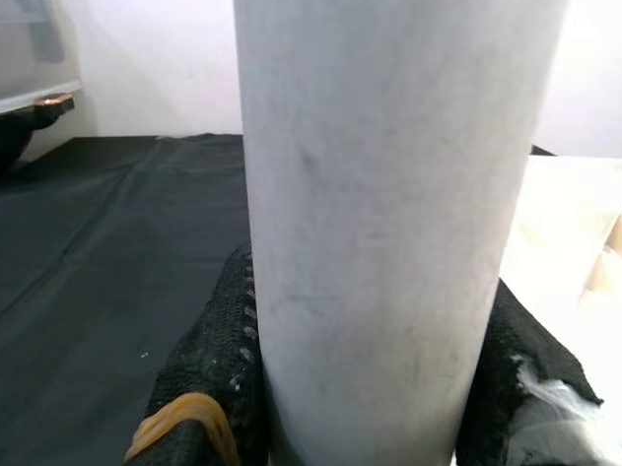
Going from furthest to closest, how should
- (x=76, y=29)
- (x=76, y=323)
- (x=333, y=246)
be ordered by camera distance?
(x=76, y=29)
(x=76, y=323)
(x=333, y=246)

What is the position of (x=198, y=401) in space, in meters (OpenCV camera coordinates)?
(-0.015, 0.023, 0.054)

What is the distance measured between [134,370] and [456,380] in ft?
0.832

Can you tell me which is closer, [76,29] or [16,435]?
[16,435]

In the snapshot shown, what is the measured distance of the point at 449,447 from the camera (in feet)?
0.212

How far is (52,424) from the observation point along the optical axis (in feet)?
0.756

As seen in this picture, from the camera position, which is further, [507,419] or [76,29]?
[76,29]

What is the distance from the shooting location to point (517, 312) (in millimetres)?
64

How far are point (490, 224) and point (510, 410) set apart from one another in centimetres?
2.7

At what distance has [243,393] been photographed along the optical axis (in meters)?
0.057

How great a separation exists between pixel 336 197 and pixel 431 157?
1.3 centimetres

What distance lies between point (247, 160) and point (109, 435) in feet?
0.770

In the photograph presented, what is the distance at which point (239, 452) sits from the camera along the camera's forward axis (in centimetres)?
5.6

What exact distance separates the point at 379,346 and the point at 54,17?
0.776 metres

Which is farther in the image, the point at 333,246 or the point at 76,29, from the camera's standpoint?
the point at 76,29

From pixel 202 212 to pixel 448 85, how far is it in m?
0.403

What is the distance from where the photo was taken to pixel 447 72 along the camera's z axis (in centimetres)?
4.8

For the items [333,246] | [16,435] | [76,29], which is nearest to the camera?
[333,246]

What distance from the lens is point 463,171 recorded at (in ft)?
0.174

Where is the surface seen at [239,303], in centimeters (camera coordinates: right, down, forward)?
(-1.2, 1.2, 6.6)

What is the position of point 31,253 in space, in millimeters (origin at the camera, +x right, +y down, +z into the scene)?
(-255, 19, 362)

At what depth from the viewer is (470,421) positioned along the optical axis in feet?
0.209

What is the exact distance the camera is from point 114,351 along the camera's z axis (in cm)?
27.4
